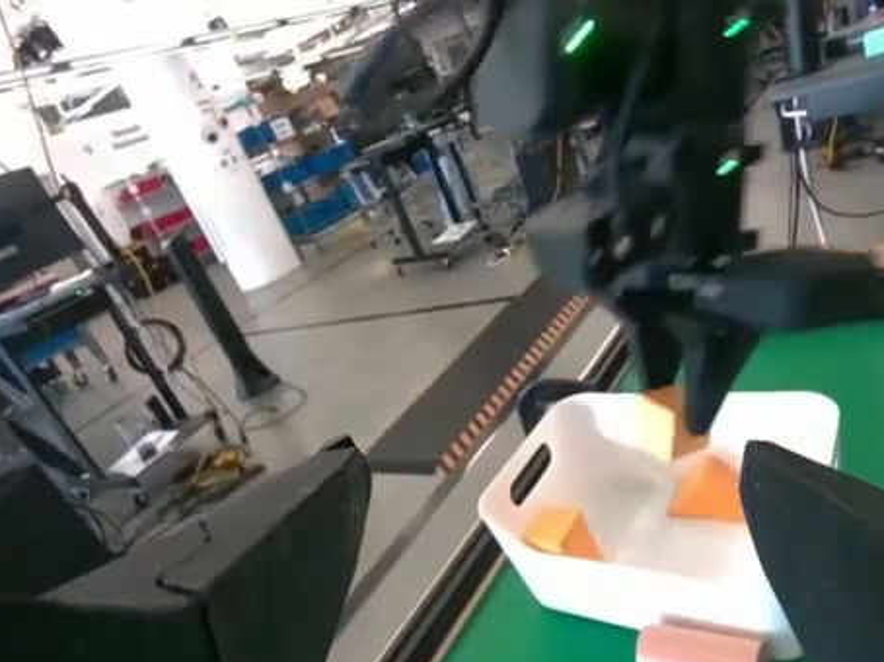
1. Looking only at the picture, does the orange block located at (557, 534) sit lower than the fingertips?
yes
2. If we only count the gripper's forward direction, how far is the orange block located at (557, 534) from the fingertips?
8.9 inches
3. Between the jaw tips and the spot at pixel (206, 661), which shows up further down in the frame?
the spot at pixel (206, 661)
